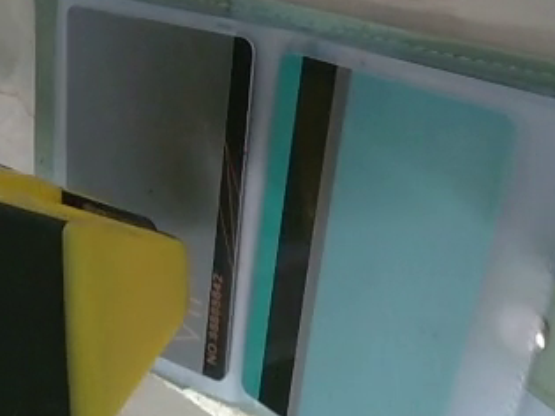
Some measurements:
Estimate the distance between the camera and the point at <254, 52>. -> Roughly 14.6 centimeters.
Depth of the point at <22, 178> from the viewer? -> Roughly 14.0 centimeters.
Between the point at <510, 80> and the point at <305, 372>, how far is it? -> Roughly 8.0 centimeters.
